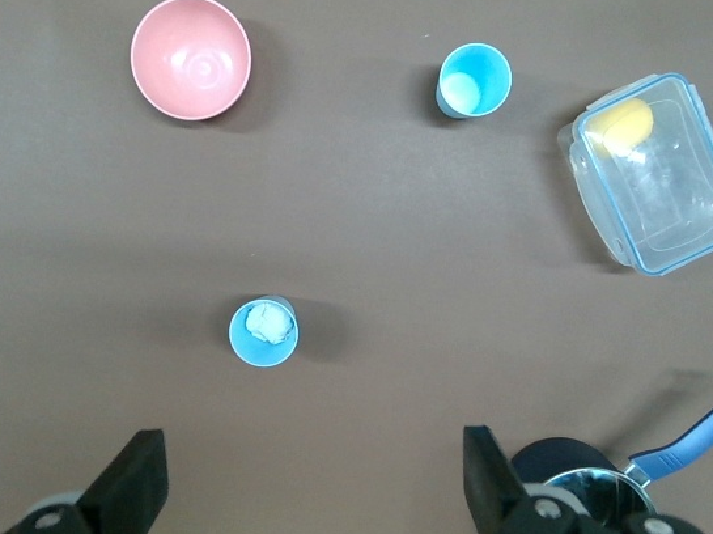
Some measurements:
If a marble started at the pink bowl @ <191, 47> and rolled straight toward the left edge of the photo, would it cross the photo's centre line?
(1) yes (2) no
(2) no
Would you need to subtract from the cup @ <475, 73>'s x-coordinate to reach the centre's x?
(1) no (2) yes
(2) yes
